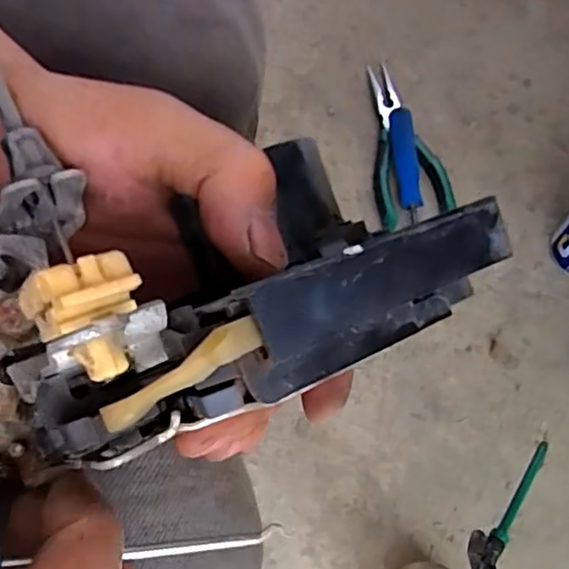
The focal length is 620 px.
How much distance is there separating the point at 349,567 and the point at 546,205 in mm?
400

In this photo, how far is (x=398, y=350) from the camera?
0.547 meters

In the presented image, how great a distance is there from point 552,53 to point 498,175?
7.04 inches

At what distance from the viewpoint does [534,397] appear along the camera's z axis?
1.766ft

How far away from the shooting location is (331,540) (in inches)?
19.79

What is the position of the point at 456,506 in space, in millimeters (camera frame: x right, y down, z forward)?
(151, 195, 515)

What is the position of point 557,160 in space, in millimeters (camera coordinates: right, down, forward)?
(285, -127, 641)

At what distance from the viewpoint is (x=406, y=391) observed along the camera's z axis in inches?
21.36

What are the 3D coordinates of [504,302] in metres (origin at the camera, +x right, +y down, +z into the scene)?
(0.210, 0.018, 0.576)

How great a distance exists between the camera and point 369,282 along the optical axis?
0.143m

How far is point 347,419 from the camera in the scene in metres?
0.541

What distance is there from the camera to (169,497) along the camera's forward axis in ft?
0.583

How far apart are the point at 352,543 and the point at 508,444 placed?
16.5 cm

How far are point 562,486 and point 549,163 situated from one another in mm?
328

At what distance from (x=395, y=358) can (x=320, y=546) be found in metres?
0.177

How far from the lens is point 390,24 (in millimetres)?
720

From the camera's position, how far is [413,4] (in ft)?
2.396

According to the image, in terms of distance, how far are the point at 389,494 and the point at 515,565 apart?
12.2cm
